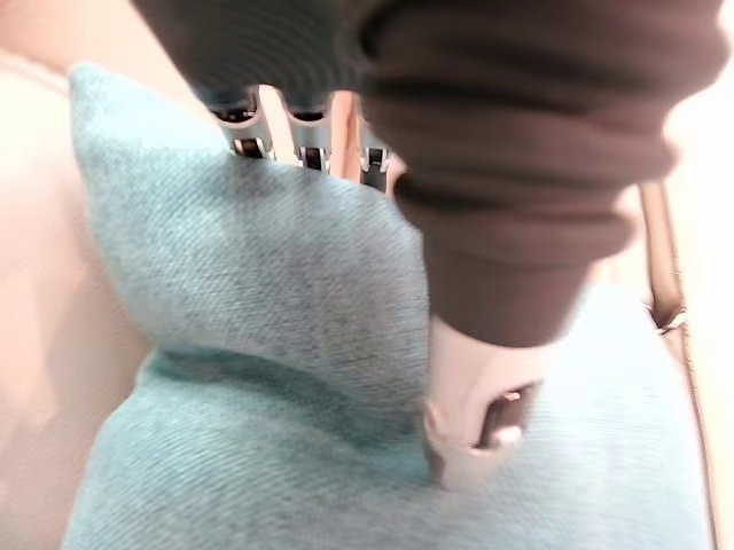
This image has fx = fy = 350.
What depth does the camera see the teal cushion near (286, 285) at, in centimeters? The depth of the teal cushion near (286, 285) is 11.2 cm.
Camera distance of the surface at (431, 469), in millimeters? The surface at (431, 469) lies at roughly 98 mm from the camera.
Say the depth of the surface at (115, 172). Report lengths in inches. The depth of the surface at (115, 172) is 4.9 in.
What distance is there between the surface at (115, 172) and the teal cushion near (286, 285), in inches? In the real scene, the surface at (115, 172) and the teal cushion near (286, 285) are separated by 3.0 in, point to point.
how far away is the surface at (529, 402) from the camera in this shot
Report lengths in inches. In camera coordinates, the surface at (529, 402) has a depth of 3.0 in.
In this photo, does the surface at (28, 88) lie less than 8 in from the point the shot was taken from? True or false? true
